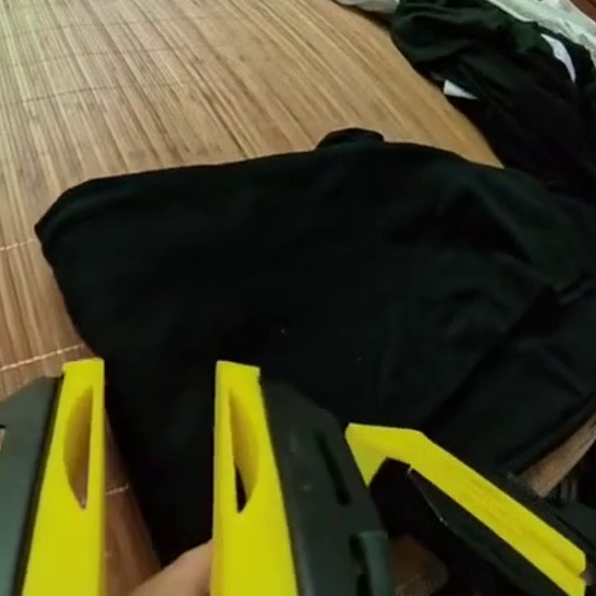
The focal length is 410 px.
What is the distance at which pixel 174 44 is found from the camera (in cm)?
38.8

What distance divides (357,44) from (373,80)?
0.321ft

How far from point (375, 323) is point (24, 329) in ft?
0.71

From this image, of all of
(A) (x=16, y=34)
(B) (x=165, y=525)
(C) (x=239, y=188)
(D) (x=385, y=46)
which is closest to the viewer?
(B) (x=165, y=525)

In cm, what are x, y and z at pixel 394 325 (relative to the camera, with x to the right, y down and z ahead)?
(6.5, 1.7, 28.3)

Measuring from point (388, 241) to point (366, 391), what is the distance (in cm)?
12.1

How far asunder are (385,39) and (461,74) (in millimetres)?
142

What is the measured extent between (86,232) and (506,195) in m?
0.40

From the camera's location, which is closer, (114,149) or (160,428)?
(160,428)

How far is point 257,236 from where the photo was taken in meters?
0.26

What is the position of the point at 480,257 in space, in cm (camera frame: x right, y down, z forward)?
(16.1, -3.8, 36.2)

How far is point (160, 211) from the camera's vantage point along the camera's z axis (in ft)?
0.77

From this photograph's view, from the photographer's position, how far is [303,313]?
0.25 m

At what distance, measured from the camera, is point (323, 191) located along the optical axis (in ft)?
1.00

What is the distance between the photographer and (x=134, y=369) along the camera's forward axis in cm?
18.8

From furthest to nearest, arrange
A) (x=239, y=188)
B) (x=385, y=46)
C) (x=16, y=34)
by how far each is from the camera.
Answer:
(x=385, y=46), (x=16, y=34), (x=239, y=188)

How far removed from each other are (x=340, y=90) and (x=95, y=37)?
0.866 feet

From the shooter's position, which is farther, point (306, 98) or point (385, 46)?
point (385, 46)

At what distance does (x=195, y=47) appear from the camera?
0.40 metres

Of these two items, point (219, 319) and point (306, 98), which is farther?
point (306, 98)

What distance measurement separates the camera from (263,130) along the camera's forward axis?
14.15 inches

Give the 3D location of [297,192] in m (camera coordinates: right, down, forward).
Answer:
(0.002, -0.073, 0.292)

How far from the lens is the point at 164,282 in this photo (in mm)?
217
